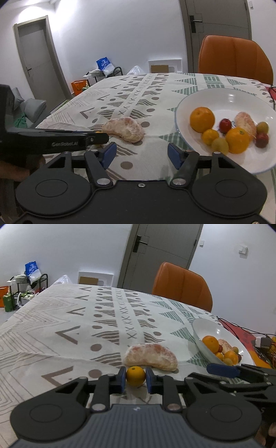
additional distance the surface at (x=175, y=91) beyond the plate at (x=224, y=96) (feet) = 0.3
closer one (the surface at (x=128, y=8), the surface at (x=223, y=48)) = surface at (x=223, y=48)
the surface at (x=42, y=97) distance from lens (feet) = 6.5
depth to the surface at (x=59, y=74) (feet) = 7.2
